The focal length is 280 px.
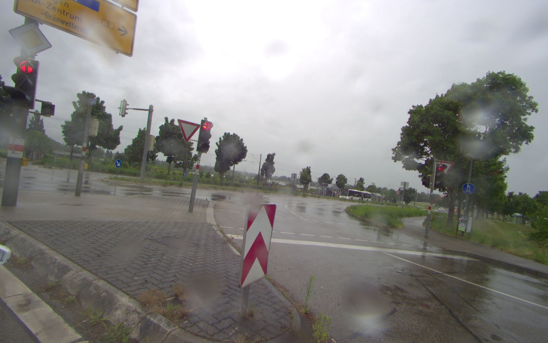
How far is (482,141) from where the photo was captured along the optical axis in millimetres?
15831

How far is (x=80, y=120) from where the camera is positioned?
116 ft

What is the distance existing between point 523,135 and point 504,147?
1737mm

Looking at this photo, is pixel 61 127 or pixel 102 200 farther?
pixel 61 127

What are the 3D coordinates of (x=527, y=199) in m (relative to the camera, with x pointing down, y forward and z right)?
(5.39, 79.54, 71.09)

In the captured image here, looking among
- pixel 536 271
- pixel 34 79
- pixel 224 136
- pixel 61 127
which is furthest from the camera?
pixel 224 136

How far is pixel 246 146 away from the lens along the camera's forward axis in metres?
51.0

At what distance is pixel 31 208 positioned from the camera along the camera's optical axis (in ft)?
22.7

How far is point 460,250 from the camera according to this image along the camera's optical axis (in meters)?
10.8

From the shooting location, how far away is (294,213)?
624 inches

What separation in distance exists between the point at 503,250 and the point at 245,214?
11.3 m

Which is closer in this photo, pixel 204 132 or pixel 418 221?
pixel 204 132

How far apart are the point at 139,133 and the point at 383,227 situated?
53.9m

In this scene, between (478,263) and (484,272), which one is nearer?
(484,272)

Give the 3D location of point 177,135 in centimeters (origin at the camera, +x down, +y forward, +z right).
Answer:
(-652, 4352, -1509)

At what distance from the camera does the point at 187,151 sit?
2022 inches

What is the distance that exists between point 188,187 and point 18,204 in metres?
15.6

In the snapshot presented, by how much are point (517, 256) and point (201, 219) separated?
12067 mm

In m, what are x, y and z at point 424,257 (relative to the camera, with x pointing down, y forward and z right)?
(2.32, 8.64, 4.58)

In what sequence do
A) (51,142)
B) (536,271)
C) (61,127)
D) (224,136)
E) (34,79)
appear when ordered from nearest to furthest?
(34,79), (51,142), (536,271), (61,127), (224,136)

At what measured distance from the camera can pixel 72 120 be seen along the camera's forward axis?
35.8 meters

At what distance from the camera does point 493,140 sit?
15915mm

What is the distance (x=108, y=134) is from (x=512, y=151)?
42499 millimetres
